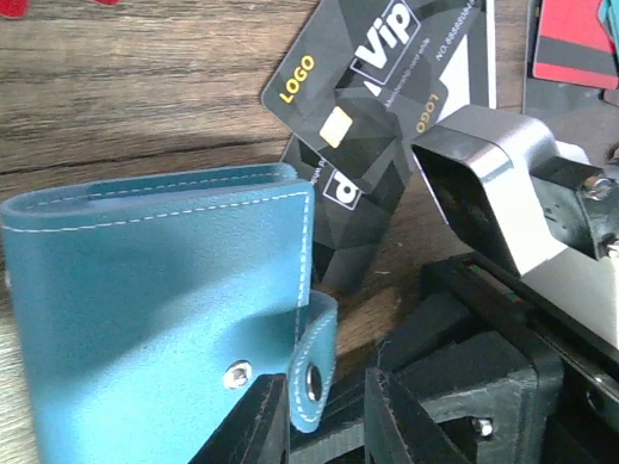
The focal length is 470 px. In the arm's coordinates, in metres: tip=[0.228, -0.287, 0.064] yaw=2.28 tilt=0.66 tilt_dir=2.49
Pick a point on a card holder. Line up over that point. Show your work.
Card holder: pixel (159, 288)
Going straight down, the gripper lands at: (244, 330)
Error right in the picture ~ -0.020 m
Error up in the picture ~ 0.018 m
Picture right, in the arm's axes = (cos(yaw), sin(yaw)) = (cos(2.28), sin(2.28)) = (-0.651, 0.759)
Picture up, in the arm's axes = (-sin(yaw), cos(yaw)) = (-0.759, -0.651)
Move = error right * picture right + error up * picture up = -0.020 * (-0.651, 0.759) + 0.018 * (-0.759, -0.651) = (-0.001, -0.027) m
Target = tip + move = (0.228, -0.287) + (-0.001, -0.027) = (0.227, -0.314) m
Length of the move = sqrt((-0.001)**2 + (-0.027)**2) = 0.027 m
Already lined up (within 0.02 m)? 0.027 >= 0.02, so no
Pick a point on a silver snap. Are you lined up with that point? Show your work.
Silver snap: pixel (239, 373)
Going straight down, the gripper lands at: (244, 330)
Error right in the picture ~ -0.002 m
Error up in the picture ~ -0.013 m
Picture right, in the arm's axes = (cos(yaw), sin(yaw)) = (cos(2.28), sin(2.28)) = (-0.651, 0.759)
Picture up, in the arm's axes = (-sin(yaw), cos(yaw)) = (-0.759, -0.651)
Move = error right * picture right + error up * picture up = -0.002 * (-0.651, 0.759) + (-0.013) * (-0.759, -0.651) = (0.011, 0.007) m
Target = tip + move = (0.228, -0.287) + (0.011, 0.007) = (0.239, -0.280) m
Length of the move = sqrt(0.011**2 + 0.007**2) = 0.013 m
Lined up (within 0.02 m)? 0.013 < 0.02, so yes
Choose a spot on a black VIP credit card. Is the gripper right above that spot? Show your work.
Black VIP credit card: pixel (358, 88)
Going straight down, the gripper lands at: (244, 330)
Error right in the picture ~ 0.055 m
Error up in the picture ~ 0.060 m
Picture right, in the arm's axes = (cos(yaw), sin(yaw)) = (cos(2.28), sin(2.28)) = (-0.651, 0.759)
Picture up, in the arm's axes = (-sin(yaw), cos(yaw)) = (-0.759, -0.651)
Move = error right * picture right + error up * picture up = 0.055 * (-0.651, 0.759) + 0.060 * (-0.759, -0.651) = (-0.081, 0.003) m
Target = tip + move = (0.228, -0.287) + (-0.081, 0.003) = (0.147, -0.284) m
Length of the move = sqrt((-0.081)**2 + 0.003**2) = 0.081 m
Lined up (within 0.02 m)? 0.081 >= 0.02, so no
